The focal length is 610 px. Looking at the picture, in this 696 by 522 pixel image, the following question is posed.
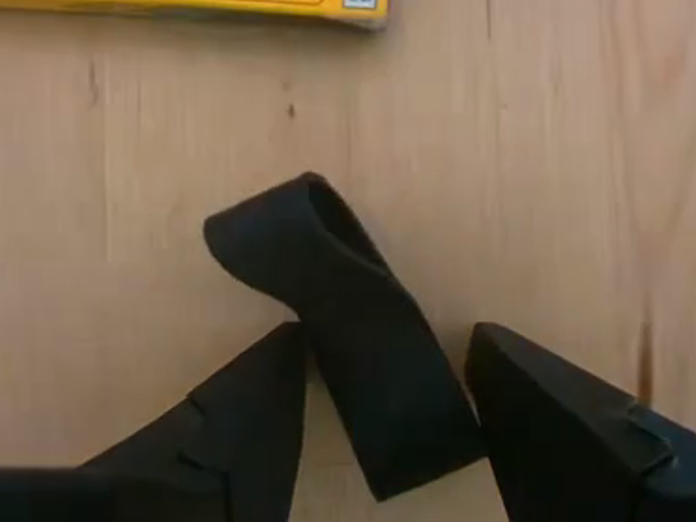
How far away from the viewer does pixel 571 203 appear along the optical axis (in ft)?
0.351

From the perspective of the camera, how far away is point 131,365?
0.109 m

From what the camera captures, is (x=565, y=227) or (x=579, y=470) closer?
(x=579, y=470)

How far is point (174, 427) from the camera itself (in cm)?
6.7

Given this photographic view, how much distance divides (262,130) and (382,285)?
3.7cm

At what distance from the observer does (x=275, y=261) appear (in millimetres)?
95

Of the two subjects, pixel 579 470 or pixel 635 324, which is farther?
pixel 635 324

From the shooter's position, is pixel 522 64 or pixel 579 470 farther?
pixel 522 64

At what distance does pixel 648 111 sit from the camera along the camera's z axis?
0.107m

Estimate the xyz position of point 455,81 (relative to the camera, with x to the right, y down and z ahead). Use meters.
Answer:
(0.019, -0.032, 0.108)

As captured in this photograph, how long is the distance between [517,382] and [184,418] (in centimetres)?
4.6

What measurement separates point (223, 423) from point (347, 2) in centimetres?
7.0

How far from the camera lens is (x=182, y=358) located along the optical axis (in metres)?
0.108

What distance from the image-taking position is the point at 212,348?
0.108m

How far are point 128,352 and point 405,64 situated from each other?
2.83 inches

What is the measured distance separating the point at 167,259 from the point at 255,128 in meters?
0.029

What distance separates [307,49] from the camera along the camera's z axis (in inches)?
4.27

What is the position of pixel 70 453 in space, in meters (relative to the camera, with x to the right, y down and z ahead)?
(-0.050, 0.035, 0.109)

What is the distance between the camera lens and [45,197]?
10.9cm

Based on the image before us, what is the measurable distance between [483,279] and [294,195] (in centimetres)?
3.7

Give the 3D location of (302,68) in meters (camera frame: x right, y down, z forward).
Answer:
(-0.008, -0.035, 0.109)
